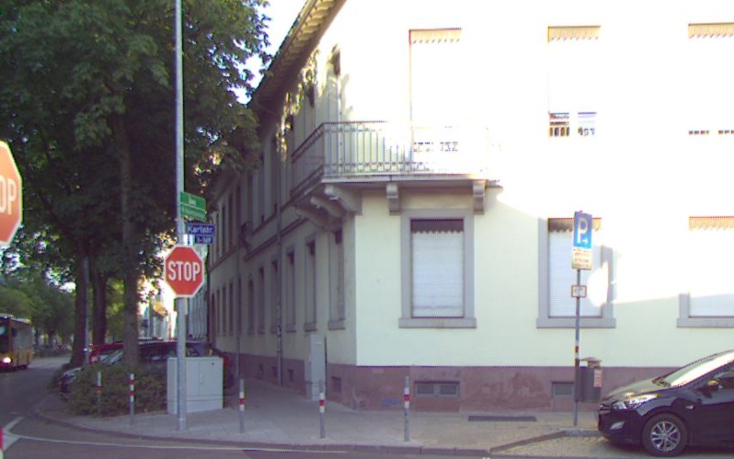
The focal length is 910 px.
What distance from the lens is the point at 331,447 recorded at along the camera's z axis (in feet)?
43.8

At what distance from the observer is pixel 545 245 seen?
17636mm

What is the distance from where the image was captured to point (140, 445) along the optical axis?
44.9 ft

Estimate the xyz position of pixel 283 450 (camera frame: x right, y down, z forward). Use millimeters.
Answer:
(-1192, 3037, 12902)

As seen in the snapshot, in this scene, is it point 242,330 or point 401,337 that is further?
point 242,330

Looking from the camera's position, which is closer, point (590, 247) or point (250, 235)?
point (590, 247)

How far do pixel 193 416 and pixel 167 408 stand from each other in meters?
1.44

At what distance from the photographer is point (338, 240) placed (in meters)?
20.2

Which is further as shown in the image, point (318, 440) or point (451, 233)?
point (451, 233)

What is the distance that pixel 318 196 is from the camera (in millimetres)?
18780

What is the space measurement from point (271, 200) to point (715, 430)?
17855 millimetres

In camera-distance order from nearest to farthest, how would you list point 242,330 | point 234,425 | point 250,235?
point 234,425 → point 250,235 → point 242,330

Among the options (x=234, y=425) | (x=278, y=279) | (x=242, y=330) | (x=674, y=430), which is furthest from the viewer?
(x=242, y=330)

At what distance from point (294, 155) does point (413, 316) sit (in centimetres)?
477

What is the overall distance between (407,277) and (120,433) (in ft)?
19.9

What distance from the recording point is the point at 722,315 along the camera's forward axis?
56.0 feet

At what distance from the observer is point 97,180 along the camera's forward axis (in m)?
21.8

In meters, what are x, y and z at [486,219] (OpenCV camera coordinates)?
(2.32, -0.18, 17.82)

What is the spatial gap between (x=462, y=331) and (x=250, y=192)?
17.3 meters

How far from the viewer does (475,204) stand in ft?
58.4

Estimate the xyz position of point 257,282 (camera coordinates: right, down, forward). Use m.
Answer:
(-3.72, 1.75, 31.14)

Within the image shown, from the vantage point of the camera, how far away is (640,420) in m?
12.8

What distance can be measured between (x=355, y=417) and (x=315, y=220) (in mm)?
5505
